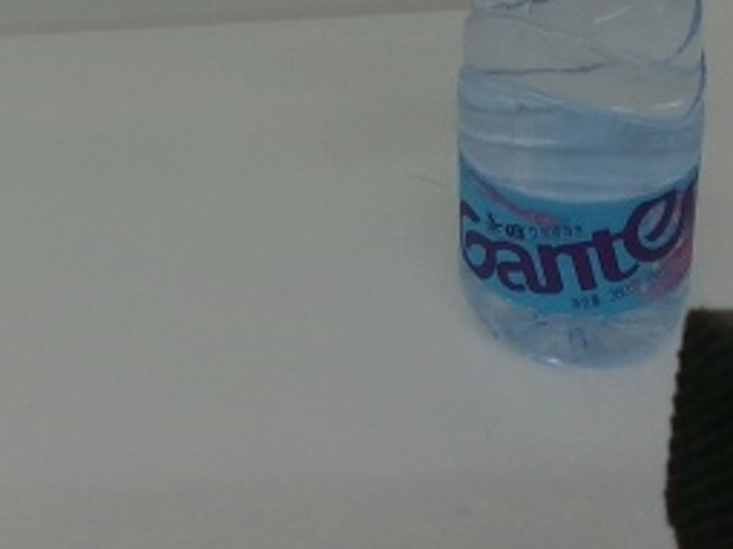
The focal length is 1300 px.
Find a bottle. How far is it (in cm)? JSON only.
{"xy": [582, 84], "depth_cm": 32.8}
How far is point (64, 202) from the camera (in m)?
0.485
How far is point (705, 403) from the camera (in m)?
0.111
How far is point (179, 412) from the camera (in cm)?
38.0
